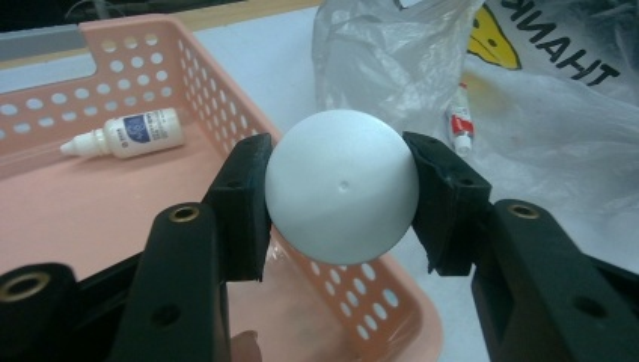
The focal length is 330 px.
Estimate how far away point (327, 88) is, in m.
0.219
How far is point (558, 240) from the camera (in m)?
0.055
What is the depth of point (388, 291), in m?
0.144
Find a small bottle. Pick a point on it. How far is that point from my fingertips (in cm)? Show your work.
Where the fingertips would meet: at (334, 167), depth ≈ 10.8 cm
Small bottle: at (134, 134), depth ≈ 24.6 cm
Forward = object depth - fingertip depth = 24.6 - 10.8 = 13.8 cm
Right of the fingertips ≈ -14.4 cm
Down from the fingertips ≈ -3.0 cm
Total distance = √(forward² + right² + down²) = √(13.8² + (-14.4)² + (-3.0)²) = 20.2 cm
